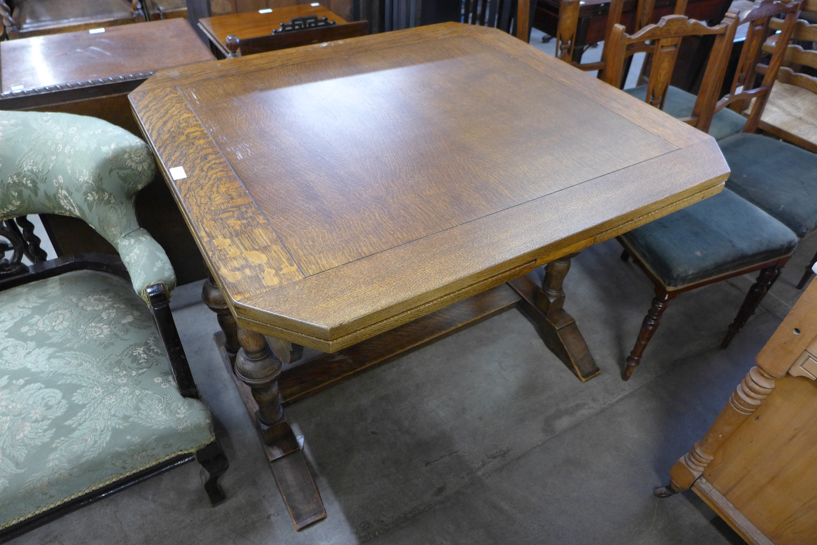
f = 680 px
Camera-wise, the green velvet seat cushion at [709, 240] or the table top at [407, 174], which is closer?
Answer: table top
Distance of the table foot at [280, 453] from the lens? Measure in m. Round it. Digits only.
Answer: 1.6
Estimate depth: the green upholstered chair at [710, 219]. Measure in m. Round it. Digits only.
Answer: 1.7
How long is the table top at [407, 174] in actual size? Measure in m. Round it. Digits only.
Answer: 1.0
